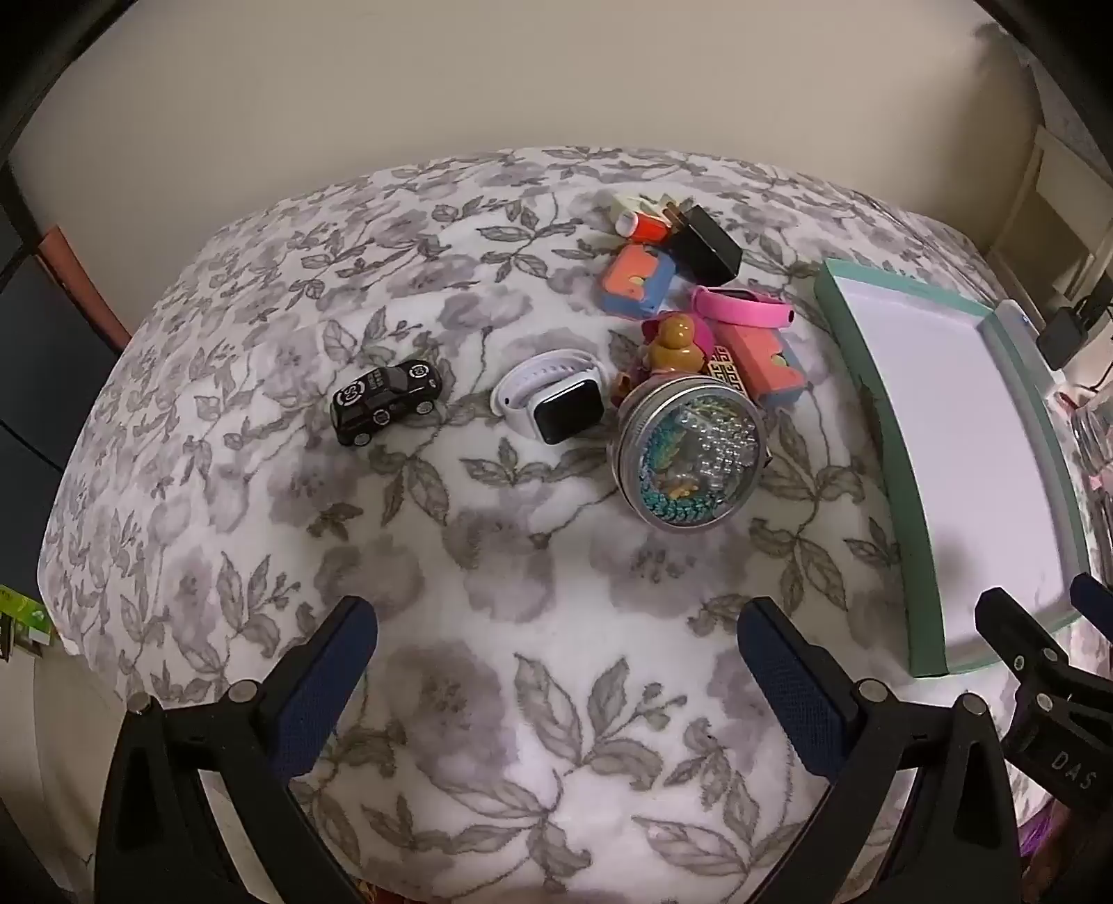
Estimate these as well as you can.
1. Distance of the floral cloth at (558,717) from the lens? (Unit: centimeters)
Seen from the camera, the floral cloth at (558,717) lies at a depth of 16.7 centimeters.
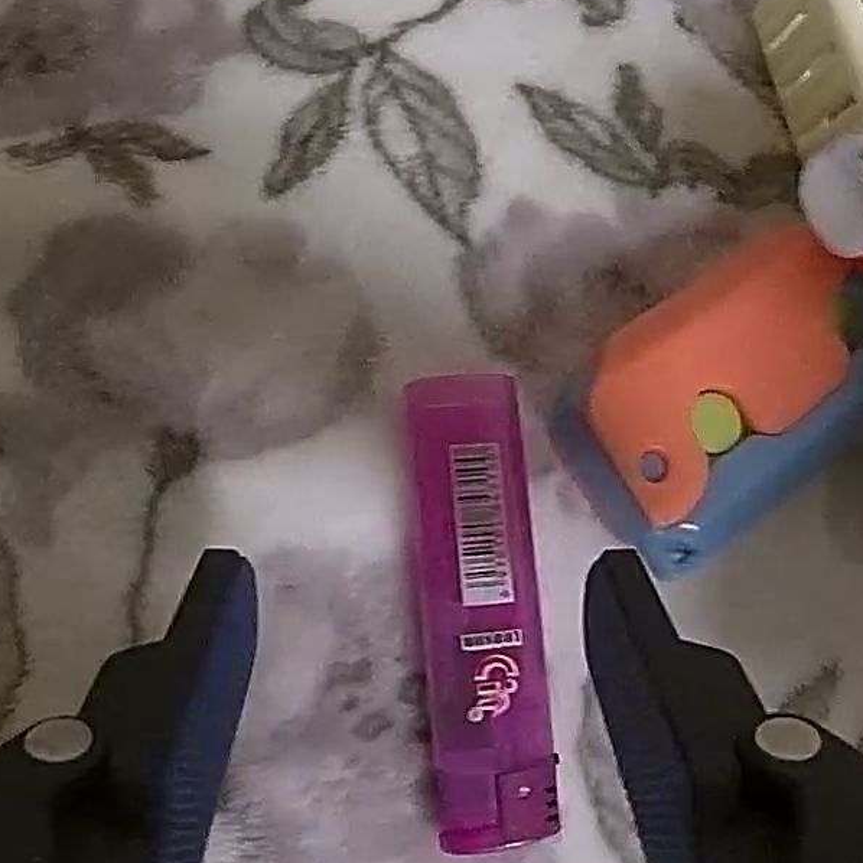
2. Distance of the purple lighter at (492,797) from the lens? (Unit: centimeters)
Seen from the camera, the purple lighter at (492,797) lies at a depth of 12.9 centimeters.
